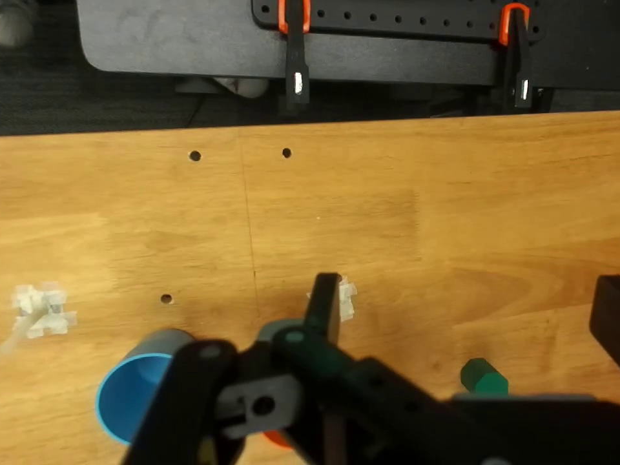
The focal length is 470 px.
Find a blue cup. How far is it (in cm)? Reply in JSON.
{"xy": [130, 383], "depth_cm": 41.4}
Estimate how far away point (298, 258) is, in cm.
46.3
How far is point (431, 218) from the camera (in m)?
0.49
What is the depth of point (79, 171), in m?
0.41
